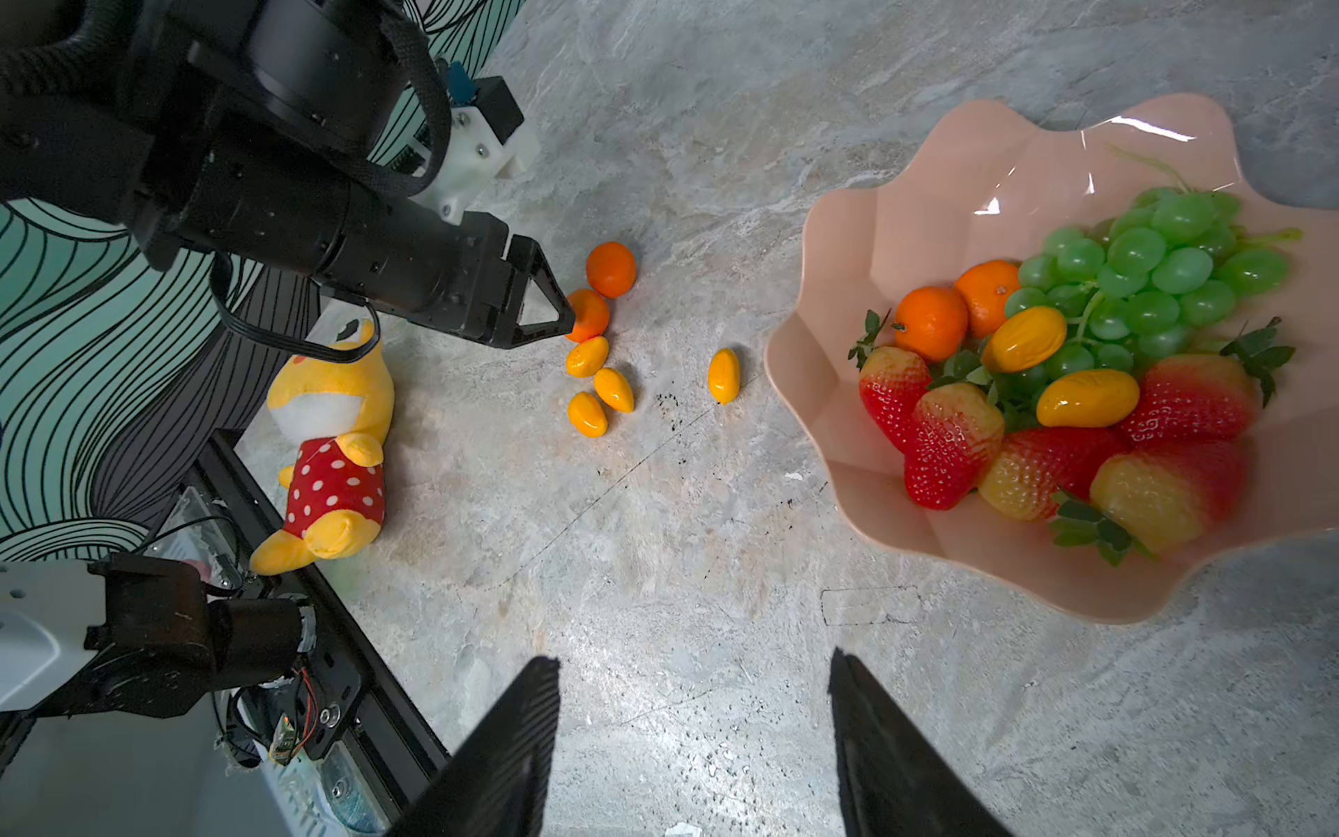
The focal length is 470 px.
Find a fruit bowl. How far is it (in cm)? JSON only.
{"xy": [997, 181], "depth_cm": 27.9}
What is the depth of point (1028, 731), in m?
0.23
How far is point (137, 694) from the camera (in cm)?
29.4
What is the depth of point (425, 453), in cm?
43.4
